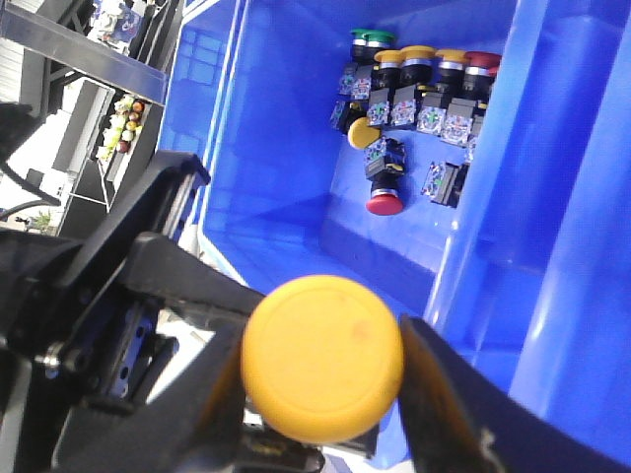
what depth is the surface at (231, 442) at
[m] Somewhere near 0.069 m.
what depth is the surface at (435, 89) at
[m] Somewhere near 0.461 m.
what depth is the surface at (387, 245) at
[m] Somewhere near 0.516 m.
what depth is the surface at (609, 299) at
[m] Somewhere near 0.160 m.
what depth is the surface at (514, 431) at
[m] Somewhere near 0.070 m.
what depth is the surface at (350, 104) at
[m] Somewhere near 0.581 m.
